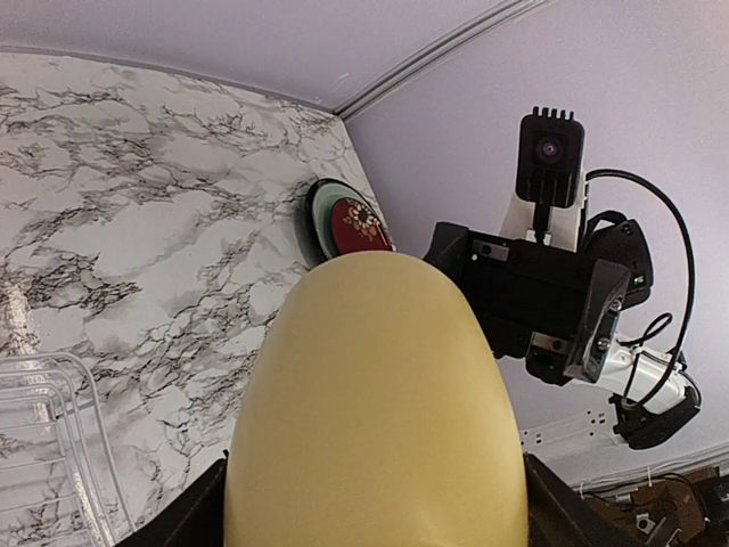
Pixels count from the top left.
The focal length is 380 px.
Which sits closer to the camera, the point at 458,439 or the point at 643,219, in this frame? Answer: point at 458,439
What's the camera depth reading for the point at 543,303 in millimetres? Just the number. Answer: 202
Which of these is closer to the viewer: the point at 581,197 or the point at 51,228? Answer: point at 581,197
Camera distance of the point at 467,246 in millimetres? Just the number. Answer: 216
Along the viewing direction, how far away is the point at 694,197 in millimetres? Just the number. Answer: 521
